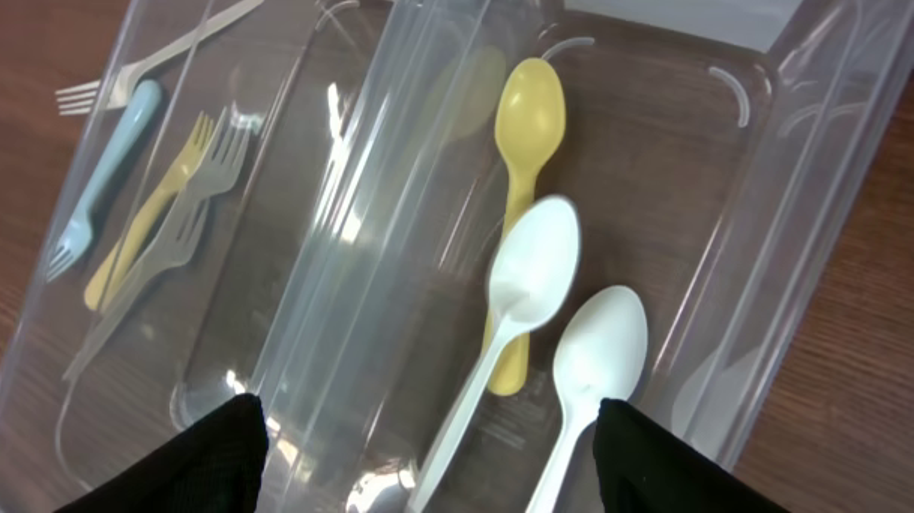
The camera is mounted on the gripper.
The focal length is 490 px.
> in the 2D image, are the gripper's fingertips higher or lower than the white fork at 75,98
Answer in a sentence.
The gripper's fingertips are lower in the 2D image.
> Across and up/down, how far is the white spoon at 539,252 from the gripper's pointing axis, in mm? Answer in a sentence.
To line the gripper up with the white spoon at 539,252 in its own frame, it should move 48 mm to the right and 23 mm down.
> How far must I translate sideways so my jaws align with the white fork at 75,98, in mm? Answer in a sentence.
Compared with the fingertips, the white fork at 75,98 sits off to the side by 269 mm to the left.
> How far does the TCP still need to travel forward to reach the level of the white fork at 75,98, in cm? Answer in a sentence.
Ignoring sideways offset, the white fork at 75,98 is ahead of the fingertips along the approach axis by 30.3 cm.
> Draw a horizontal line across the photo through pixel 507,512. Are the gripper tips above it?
Yes.
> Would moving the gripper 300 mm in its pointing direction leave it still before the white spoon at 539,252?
no
